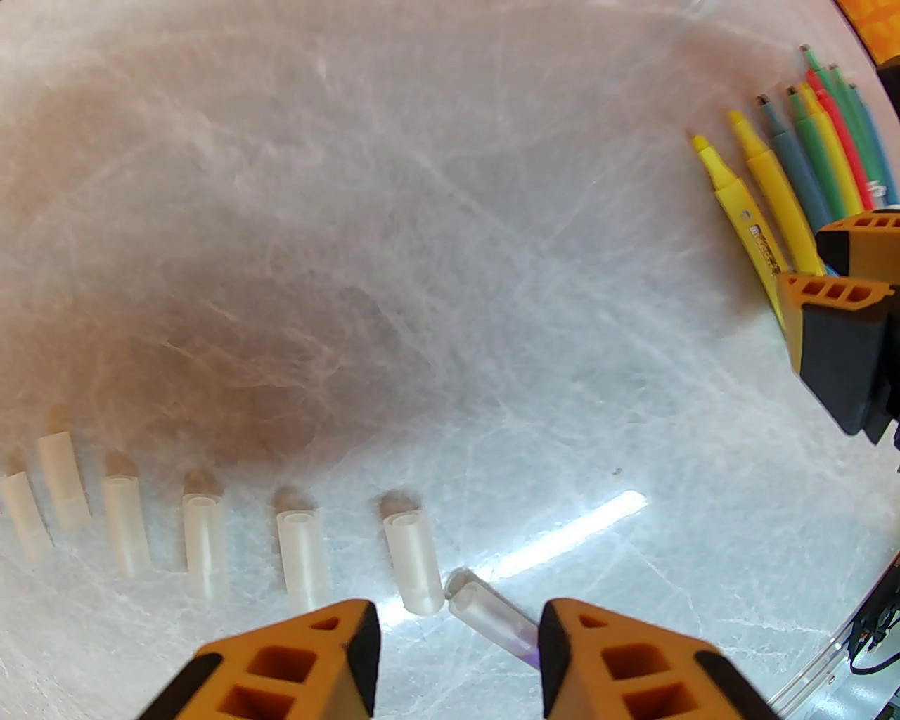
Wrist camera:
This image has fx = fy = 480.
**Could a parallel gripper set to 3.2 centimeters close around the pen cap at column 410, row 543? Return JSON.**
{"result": true}

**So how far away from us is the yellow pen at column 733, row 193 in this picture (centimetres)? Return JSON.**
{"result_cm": 17.0}

